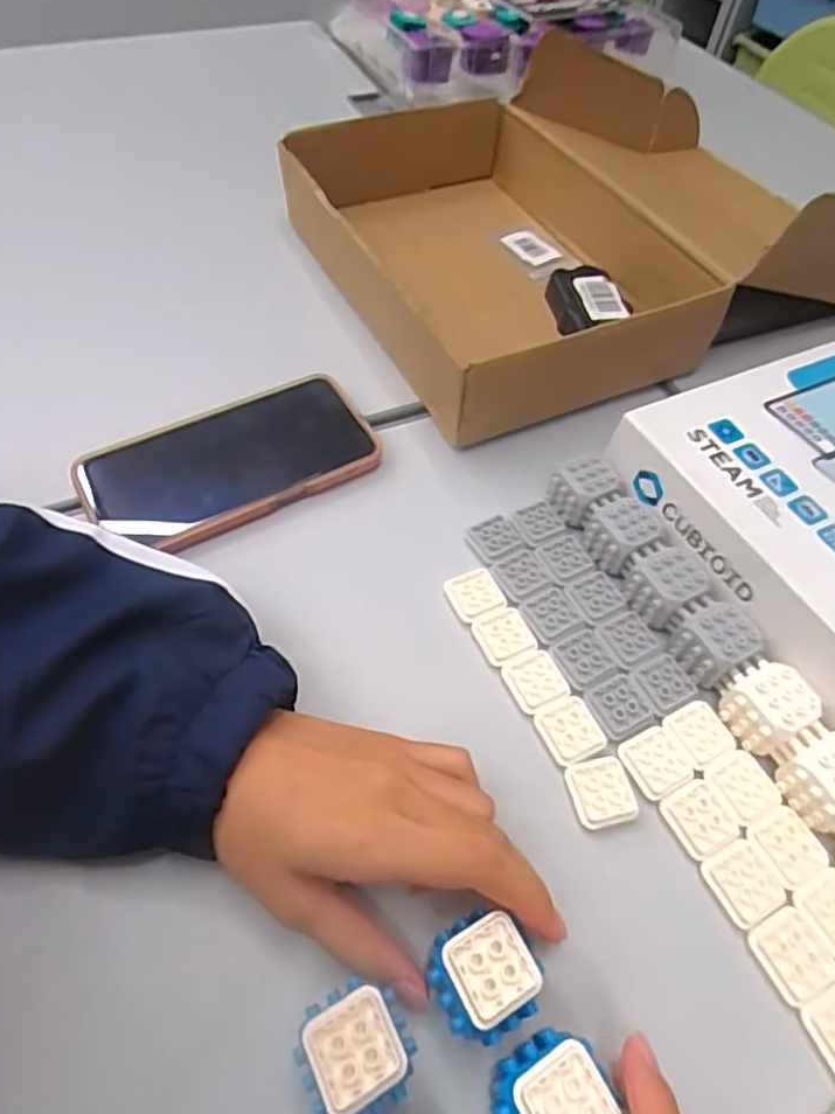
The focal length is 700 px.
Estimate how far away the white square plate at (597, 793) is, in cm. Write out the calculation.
Opposite edges: (590, 759), (613, 827)
Real span parallel to the image plane ≈ 3.2 cm
Span in the image = √((613 - 590)² + (827 - 759)²) = 72 px
Depth = focal length · real span / span in the image = 700 · 3.2 / 72 = 31.1 cm
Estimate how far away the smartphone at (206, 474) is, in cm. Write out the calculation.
Opposite edges: (88, 519), (367, 421)
Real span parallel to the image plane ≈ 17.7 cm
Span in the image = √((367 - 88)² + (519 - 421)²) = 296 px
Depth = focal length · real span / span in the image = 700 · 17.7 / 296 = 41.9 cm
